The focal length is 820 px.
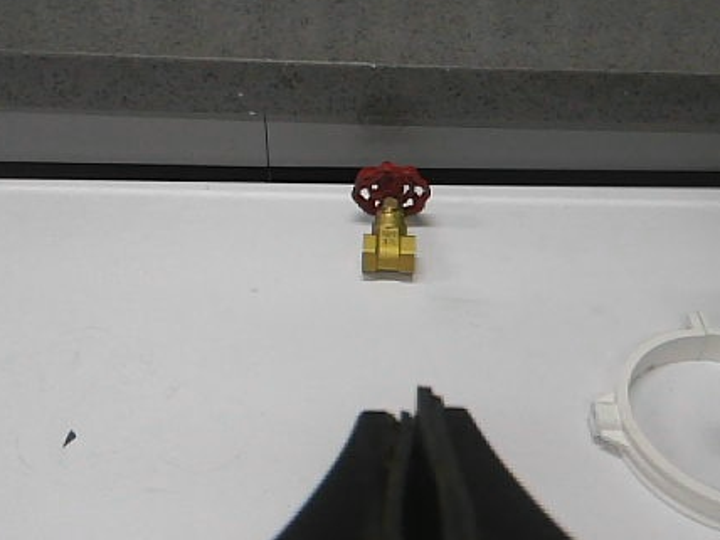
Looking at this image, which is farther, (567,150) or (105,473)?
(567,150)

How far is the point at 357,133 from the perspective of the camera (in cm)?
58.9

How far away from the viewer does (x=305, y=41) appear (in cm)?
56.5

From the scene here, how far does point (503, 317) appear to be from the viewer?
1.637 ft

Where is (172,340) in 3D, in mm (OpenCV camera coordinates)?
(-108, 41, 483)

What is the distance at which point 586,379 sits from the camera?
460mm

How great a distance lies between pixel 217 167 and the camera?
0.61 meters

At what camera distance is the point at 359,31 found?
1.890 feet

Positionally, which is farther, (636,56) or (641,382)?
(636,56)

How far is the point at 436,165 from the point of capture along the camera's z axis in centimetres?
60.9

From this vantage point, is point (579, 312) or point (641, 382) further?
point (579, 312)

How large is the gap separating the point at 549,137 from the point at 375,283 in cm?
17.7

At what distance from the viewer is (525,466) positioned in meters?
0.42

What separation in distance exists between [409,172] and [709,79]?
208 mm

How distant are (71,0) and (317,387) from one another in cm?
31.9

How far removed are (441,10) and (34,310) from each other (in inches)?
13.43

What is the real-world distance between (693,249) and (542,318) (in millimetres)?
132

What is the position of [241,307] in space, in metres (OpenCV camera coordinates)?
(-0.072, 0.022, 0.505)

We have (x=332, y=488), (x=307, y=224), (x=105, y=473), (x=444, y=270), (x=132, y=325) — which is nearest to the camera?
(x=332, y=488)

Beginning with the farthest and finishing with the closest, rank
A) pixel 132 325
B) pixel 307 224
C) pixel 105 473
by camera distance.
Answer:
pixel 307 224 → pixel 132 325 → pixel 105 473

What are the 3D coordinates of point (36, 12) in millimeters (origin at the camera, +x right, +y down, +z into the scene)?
(-215, -171, 569)

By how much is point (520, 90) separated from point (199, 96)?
0.21 m

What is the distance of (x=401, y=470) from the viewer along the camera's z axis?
107 millimetres
